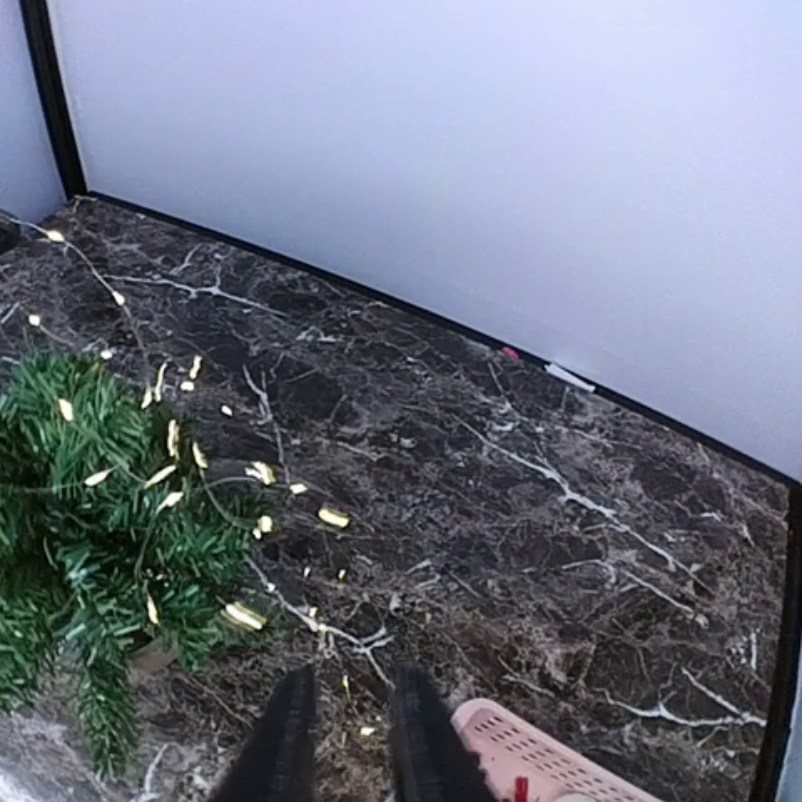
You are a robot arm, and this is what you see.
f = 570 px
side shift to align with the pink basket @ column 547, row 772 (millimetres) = right 24
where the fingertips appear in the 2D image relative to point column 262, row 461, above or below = below
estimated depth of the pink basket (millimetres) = 59
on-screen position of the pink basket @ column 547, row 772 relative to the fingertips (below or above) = below
